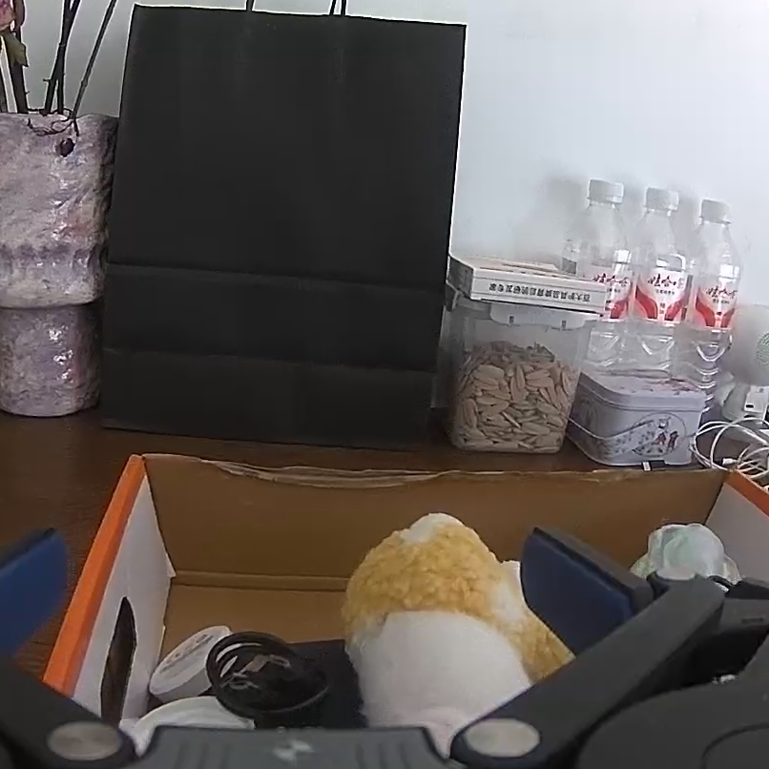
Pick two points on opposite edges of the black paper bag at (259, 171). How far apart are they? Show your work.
Real span ≈ 24.8 cm
Endpoints: (117, 159), (452, 189)
Span in pixels = sqrt((452 - 117)^2 + (189 - 159)^2) = 336 px
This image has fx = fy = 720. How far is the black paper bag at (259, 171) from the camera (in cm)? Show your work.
Distance = focal length * real span / span in pixels = 720 * 24.8 / 336 = 53.1 cm
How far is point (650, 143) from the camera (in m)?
0.604
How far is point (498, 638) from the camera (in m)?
0.206
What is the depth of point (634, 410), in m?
0.528
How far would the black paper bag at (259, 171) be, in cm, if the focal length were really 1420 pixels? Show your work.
Distance = focal length * real span / span in pixels = 1420 * 24.8 / 336 = 104.8 cm
